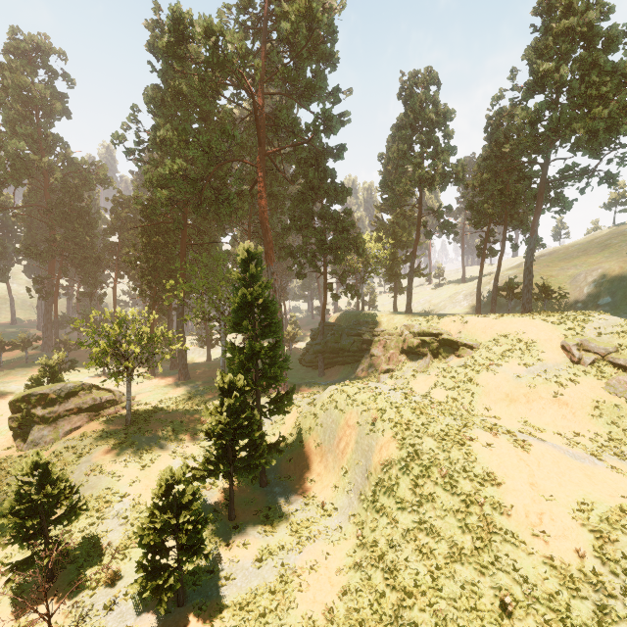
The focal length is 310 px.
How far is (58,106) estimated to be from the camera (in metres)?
52.3

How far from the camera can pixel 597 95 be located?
25266 millimetres

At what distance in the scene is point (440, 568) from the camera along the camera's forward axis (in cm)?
1323

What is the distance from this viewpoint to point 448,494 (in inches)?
605

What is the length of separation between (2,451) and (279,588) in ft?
90.4

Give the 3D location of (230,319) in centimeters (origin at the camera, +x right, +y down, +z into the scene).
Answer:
(-526, 40, 1992)

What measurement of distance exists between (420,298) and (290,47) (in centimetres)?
5629

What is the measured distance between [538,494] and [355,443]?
9905 millimetres

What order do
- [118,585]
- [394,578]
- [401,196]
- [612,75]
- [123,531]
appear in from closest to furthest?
1. [394,578]
2. [118,585]
3. [123,531]
4. [612,75]
5. [401,196]

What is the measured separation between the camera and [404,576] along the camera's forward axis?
13312 mm

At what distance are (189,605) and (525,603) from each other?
43.9ft

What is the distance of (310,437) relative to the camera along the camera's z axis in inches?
928

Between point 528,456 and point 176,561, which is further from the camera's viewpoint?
point 528,456

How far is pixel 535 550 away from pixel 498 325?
63.5 feet

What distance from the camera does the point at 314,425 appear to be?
2384 centimetres

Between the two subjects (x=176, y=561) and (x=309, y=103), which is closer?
(x=176, y=561)

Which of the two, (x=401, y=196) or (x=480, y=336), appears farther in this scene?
(x=401, y=196)

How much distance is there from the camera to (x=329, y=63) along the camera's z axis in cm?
3550

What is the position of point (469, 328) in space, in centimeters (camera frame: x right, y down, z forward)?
(1491, 145, 2991)

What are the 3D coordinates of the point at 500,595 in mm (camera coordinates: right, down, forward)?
(7037, 10620, 11820)

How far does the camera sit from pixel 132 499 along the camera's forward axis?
63.6 ft

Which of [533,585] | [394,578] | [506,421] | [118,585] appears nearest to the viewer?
[533,585]

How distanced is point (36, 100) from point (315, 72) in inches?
1884
